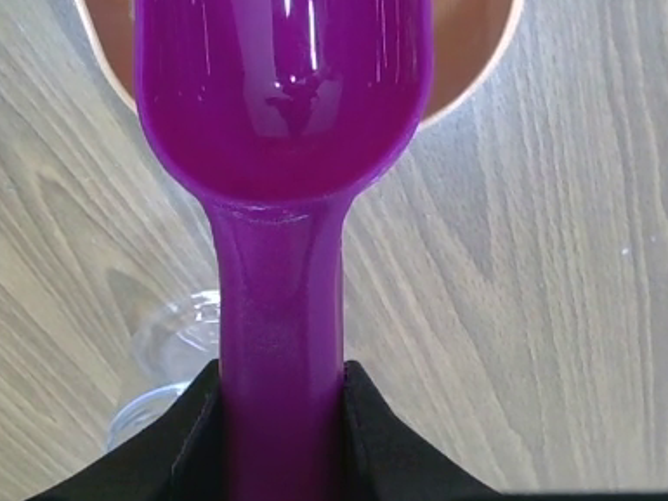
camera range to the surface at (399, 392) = 32.0 cm
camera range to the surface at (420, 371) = 31.1 cm
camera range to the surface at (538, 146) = 23.9 cm
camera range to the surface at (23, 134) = 22.1 cm
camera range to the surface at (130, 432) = 32.4 cm
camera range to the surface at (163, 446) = 9.4 cm
